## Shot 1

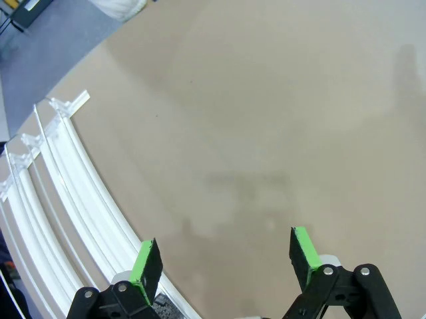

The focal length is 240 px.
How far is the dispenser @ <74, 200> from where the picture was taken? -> around 26.7 cm
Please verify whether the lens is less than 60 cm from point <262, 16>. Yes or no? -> yes
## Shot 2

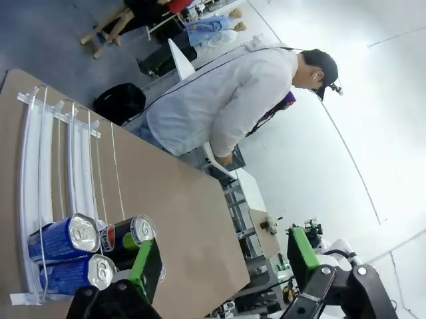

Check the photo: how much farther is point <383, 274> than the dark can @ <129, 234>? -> around 312.7 cm
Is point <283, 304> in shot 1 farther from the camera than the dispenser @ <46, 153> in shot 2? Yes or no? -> no
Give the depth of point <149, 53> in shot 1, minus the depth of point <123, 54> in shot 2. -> -257.8 cm
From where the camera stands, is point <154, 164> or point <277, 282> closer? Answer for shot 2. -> point <154, 164>
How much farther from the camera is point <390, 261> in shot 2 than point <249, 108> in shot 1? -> 322.3 cm
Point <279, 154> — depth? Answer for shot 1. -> around 24.3 cm
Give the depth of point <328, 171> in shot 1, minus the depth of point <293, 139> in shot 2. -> -471.2 cm
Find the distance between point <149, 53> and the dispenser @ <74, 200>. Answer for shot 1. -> around 21.3 cm
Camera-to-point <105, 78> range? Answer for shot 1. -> around 28.5 cm
